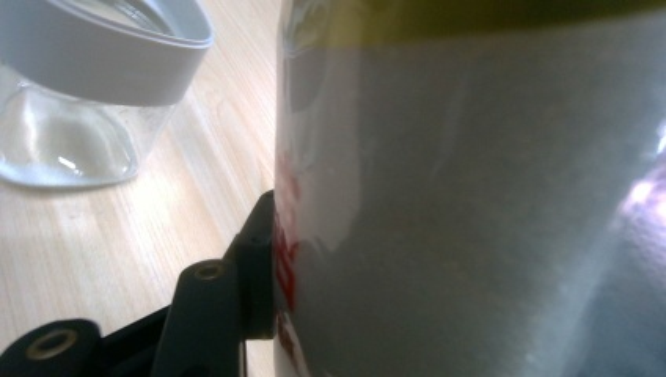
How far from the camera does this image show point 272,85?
38.5cm

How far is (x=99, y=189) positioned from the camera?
187 mm

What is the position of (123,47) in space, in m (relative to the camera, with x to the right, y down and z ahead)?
(-0.076, -0.051, 0.124)

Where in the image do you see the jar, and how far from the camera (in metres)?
[87,87], 0.130 metres

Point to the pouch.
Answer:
(472, 197)

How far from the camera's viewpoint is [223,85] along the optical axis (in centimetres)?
32.5

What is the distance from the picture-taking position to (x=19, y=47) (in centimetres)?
11.7

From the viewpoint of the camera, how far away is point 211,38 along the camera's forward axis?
0.152 metres

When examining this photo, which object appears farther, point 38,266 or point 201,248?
point 201,248

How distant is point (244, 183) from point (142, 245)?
0.096m

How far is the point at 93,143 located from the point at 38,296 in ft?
0.304

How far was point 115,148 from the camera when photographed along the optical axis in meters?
0.207

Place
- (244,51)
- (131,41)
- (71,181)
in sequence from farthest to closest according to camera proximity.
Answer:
(244,51) > (71,181) > (131,41)

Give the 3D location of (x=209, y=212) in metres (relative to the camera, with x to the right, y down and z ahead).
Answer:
(-0.082, 0.016, 0.227)

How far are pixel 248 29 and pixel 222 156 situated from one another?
9.42 inches

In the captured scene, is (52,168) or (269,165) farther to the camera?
(269,165)

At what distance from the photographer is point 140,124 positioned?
0.698 feet

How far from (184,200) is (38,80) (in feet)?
0.349

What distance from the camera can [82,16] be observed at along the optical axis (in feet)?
0.364
